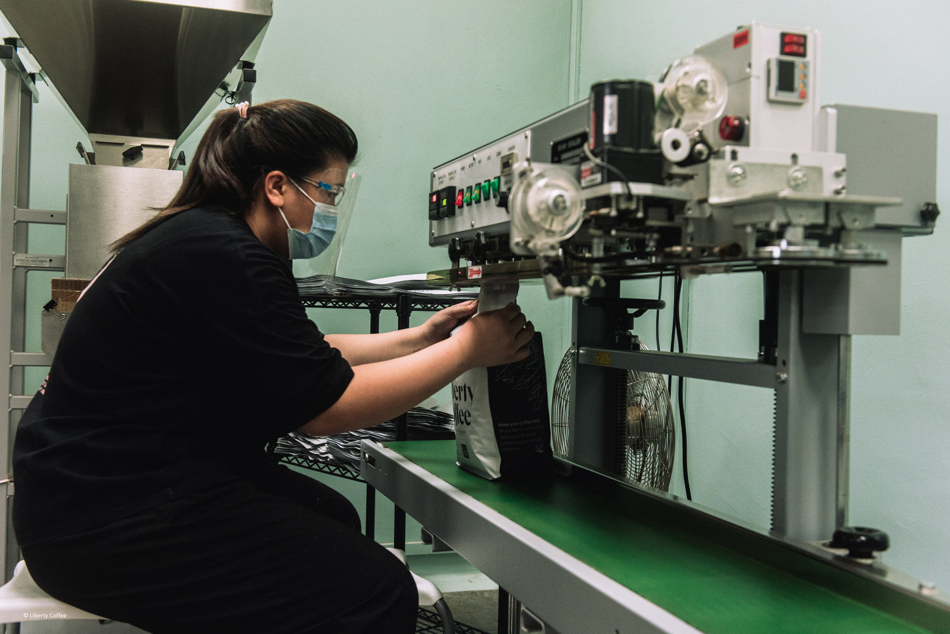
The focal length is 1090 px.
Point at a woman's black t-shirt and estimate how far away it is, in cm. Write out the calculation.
Position in the image: (170, 377)
Opposite edges: (16, 525), (287, 265)
Apparent span = sqrt((287 - 16)^2 + (525 - 265)^2) = 376 px
True span: about 49.1 cm
Distance = focal length * true span / apparent span = 1090 * 49.1 / 376 = 142.3 cm
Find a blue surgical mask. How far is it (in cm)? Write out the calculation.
Position in the image: (315, 232)
Opposite edges: (297, 258), (325, 203)
Apparent span = sqrt((325 - 297)^2 + (258 - 203)^2) = 62 px
True span: about 9.4 cm
Distance = focal length * true span / apparent span = 1090 * 9.4 / 62 = 165.3 cm
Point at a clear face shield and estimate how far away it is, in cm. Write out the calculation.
Position in the image: (341, 215)
Opposite edges: (317, 273), (345, 169)
Apparent span = sqrt((345 - 317)^2 + (273 - 169)^2) = 108 px
True span: about 17.1 cm
Distance = focal length * true span / apparent span = 1090 * 17.1 / 108 = 172.6 cm
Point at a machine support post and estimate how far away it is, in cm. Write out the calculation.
Position in the image: (809, 422)
Opposite edges: (800, 272), (813, 540)
Apparent span = sqrt((813 - 800)^2 + (540 - 272)^2) = 268 px
True span: about 33.7 cm
Distance = focal length * true span / apparent span = 1090 * 33.7 / 268 = 137.1 cm
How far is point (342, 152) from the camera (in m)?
1.66
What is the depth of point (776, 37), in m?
1.27
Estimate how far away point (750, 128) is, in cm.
125.9
